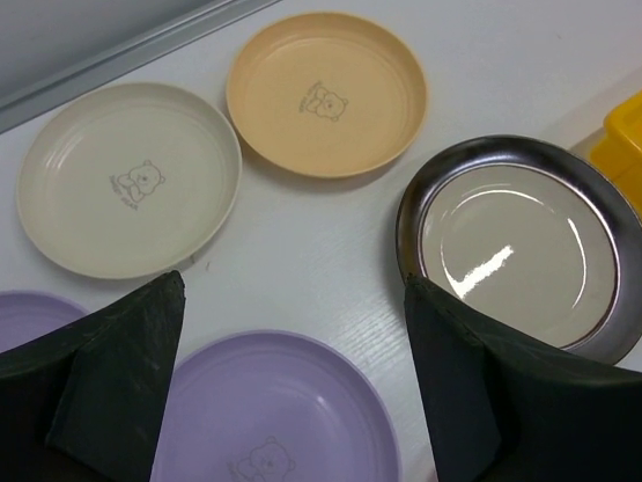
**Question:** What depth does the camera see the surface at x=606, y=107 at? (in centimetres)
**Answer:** 48.0 cm

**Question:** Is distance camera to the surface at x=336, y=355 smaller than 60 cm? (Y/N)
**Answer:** Y

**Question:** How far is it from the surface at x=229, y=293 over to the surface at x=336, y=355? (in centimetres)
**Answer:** 10.7 cm

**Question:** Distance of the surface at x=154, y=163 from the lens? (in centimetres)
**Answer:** 42.4 cm

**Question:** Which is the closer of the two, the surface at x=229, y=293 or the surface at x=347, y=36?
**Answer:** the surface at x=229, y=293

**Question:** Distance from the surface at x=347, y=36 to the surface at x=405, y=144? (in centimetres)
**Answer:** 15.1 cm

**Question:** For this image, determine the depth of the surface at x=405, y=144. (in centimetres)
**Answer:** 42.9 cm

